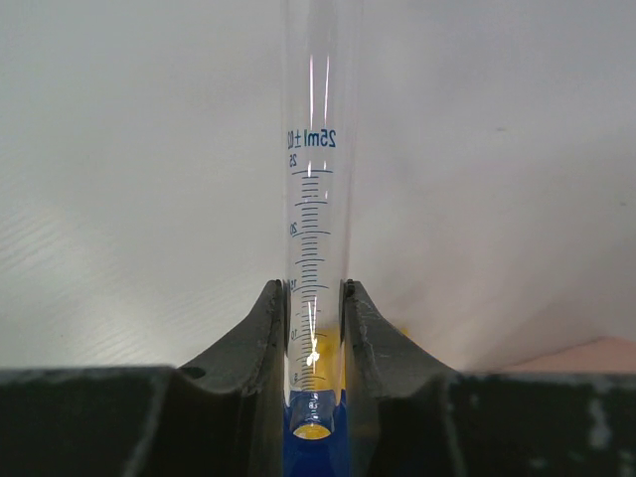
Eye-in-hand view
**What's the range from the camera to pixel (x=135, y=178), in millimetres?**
267 mm

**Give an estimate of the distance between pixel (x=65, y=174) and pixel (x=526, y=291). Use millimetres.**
343 mm

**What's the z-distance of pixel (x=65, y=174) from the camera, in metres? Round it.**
0.26 m

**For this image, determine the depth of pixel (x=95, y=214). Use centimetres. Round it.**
27 cm

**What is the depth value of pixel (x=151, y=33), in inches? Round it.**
10 in

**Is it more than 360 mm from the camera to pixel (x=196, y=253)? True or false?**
false

